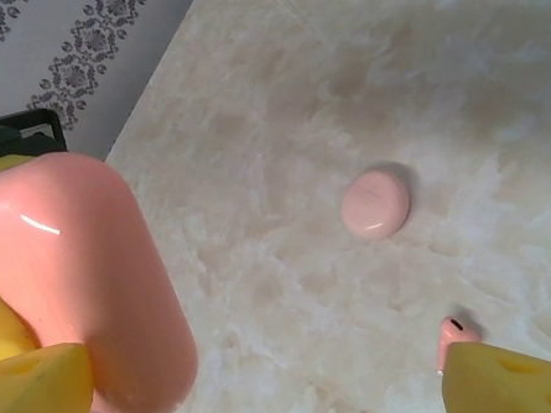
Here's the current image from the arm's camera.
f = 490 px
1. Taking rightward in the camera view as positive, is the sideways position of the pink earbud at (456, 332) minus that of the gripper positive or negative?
Positive.
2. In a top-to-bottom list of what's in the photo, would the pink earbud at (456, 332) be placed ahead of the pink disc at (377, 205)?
No.
